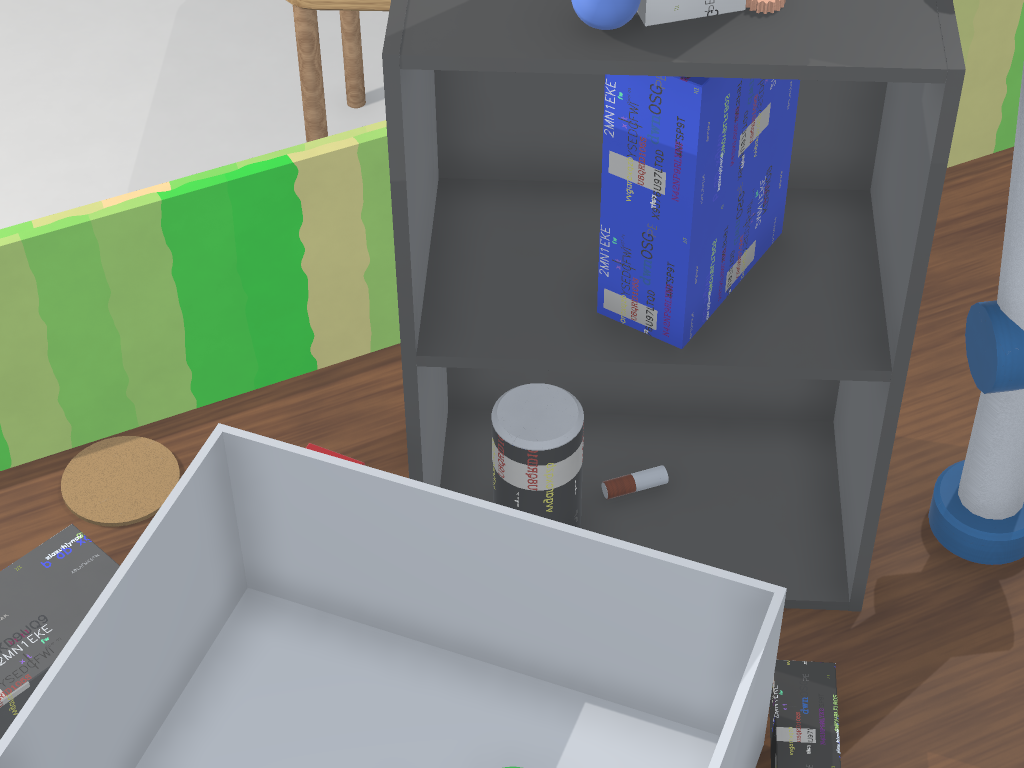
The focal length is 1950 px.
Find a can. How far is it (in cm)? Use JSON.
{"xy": [539, 452], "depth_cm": 137.0}
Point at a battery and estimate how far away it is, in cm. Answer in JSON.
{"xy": [635, 482], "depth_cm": 148.8}
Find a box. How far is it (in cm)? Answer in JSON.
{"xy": [688, 194], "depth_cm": 117.9}
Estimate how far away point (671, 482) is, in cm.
150.5
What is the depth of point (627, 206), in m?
1.215
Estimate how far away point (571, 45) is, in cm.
110.5
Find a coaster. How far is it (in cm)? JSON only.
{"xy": [119, 480], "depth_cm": 151.7}
